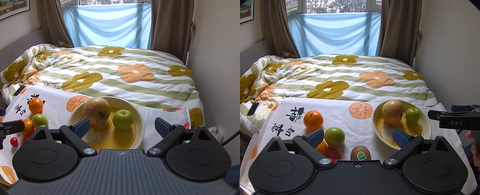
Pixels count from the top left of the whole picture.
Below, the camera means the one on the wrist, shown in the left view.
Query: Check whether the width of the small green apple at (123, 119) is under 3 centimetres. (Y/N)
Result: N.
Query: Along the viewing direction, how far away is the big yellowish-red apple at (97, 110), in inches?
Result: 10.4 inches.
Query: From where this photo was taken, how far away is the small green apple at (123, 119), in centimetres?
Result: 26.1 centimetres.
